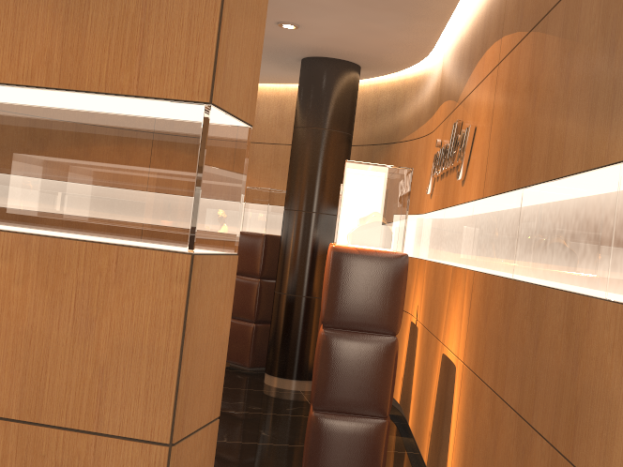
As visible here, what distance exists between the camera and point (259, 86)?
10332 mm

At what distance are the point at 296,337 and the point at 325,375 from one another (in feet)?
11.2

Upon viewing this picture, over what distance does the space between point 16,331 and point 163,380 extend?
0.44 m

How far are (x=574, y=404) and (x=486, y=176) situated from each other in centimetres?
216

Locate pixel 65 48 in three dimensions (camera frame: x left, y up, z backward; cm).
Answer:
(67, 51, -233)

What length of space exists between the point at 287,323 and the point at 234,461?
285cm

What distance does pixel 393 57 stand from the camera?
789 centimetres

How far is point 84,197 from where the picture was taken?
91.0 inches

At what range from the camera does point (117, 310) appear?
2280 millimetres

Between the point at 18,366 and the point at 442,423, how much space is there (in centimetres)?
323

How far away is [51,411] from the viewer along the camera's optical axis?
91.0 inches

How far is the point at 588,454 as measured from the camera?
2.35 meters

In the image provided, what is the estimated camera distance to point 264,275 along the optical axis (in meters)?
9.08

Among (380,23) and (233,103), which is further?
(380,23)

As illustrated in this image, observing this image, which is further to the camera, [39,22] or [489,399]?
[489,399]

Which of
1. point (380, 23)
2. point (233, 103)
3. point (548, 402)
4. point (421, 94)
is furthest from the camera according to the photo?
point (421, 94)

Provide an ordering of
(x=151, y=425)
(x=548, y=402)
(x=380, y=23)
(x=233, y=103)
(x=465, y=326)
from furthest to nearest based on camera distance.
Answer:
(x=380, y=23)
(x=465, y=326)
(x=548, y=402)
(x=233, y=103)
(x=151, y=425)

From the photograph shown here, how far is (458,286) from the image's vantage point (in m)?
5.04

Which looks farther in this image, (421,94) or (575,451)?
(421,94)

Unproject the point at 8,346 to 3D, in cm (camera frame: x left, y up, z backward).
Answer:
(83, -31, -234)

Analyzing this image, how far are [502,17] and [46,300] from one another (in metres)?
3.22

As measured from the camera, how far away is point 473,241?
4722mm

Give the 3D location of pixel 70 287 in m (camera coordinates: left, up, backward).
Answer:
(0.65, -0.15, -2.31)
